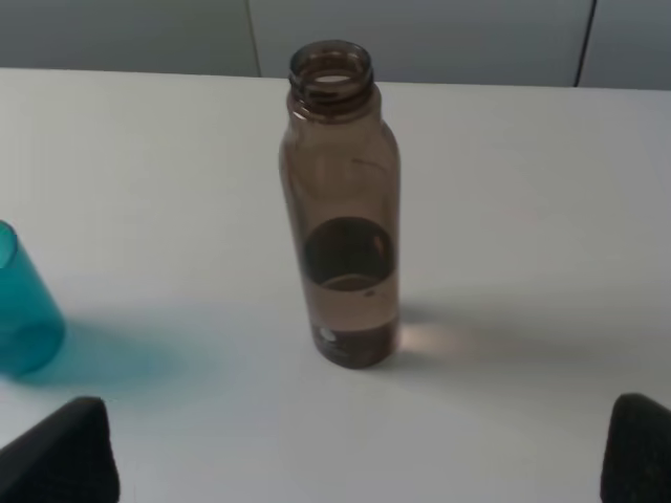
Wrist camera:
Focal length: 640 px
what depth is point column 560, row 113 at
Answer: about 62.3 centimetres
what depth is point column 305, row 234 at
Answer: about 35.8 centimetres
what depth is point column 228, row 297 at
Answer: about 49.1 centimetres
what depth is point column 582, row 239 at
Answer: about 51.3 centimetres
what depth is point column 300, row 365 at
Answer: about 44.7 centimetres
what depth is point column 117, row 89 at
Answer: about 68.4 centimetres
